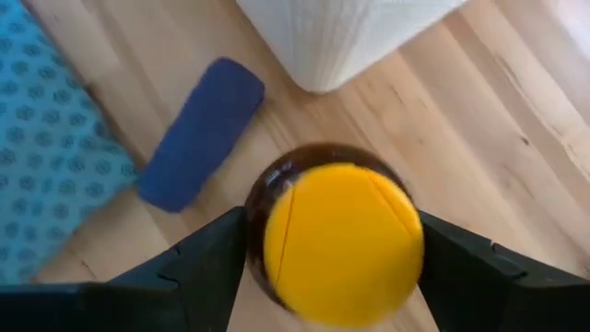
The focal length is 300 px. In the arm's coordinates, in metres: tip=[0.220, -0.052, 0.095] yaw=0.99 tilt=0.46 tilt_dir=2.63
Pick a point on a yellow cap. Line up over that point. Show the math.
Yellow cap: at (341, 231)
Where the gripper would land: (329, 217)
Error right in the image: about 0.003 m
Error up in the image: about -0.003 m
Image right, in the arm's axes = (cos(yaw), sin(yaw)) = (cos(0.99), sin(0.99)) = (0.549, 0.836)
Image up, in the arm's axes = (-sin(yaw), cos(yaw)) = (-0.836, 0.549)
Move = error right * image right + error up * image up = 0.003 * (0.549, 0.836) + (-0.003) * (-0.836, 0.549) = (0.004, 0.001) m
Goal = tip + move = (0.220, -0.052) + (0.004, 0.001) = (0.224, -0.051) m
Distance to move = sqrt(0.004^2 + 0.001^2) = 0.004 m
Lined up to begin with (within 0.02 m)? 0.004 < 0.02, so yes
